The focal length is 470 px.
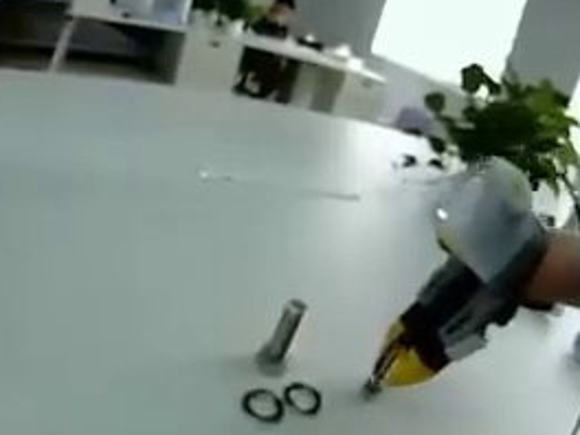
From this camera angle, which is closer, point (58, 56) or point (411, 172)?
point (411, 172)

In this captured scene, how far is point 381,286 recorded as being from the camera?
0.58m

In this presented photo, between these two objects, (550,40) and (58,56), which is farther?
(58,56)

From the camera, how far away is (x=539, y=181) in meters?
1.04

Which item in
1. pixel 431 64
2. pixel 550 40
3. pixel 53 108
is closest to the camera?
pixel 53 108

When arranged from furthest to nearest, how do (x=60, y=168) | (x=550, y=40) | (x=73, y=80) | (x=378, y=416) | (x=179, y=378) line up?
(x=550, y=40) > (x=73, y=80) > (x=60, y=168) > (x=378, y=416) > (x=179, y=378)

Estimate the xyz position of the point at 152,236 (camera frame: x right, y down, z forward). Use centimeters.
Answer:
(-15.7, 2.1, 51.9)

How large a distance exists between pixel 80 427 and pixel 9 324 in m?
0.12

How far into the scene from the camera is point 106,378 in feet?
1.05

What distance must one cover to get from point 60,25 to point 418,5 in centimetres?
382.7

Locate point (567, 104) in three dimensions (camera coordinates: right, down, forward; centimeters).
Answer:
(68.4, -27.8, 96.1)

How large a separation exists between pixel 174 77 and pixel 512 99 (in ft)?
8.74

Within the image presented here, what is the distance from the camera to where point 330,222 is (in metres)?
0.71

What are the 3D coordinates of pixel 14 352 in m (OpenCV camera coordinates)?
(-0.213, 0.105, 0.306)

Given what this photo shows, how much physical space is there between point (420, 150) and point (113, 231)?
3.709ft

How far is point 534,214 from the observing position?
0.30 m

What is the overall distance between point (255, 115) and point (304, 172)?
344 millimetres

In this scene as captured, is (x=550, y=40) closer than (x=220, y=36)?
Yes

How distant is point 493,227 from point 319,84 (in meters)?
3.75

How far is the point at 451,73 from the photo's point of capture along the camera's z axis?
3.40 m

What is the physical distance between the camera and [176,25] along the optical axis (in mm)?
3018

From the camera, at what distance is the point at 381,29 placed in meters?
4.31

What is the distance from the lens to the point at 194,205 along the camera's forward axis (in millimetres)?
616
